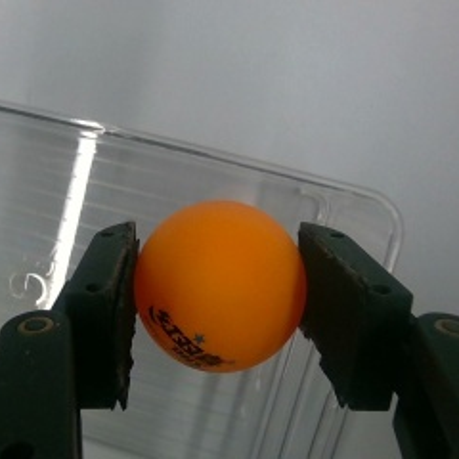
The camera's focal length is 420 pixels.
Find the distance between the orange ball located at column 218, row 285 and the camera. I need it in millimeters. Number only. 75
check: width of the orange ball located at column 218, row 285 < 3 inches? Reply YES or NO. YES
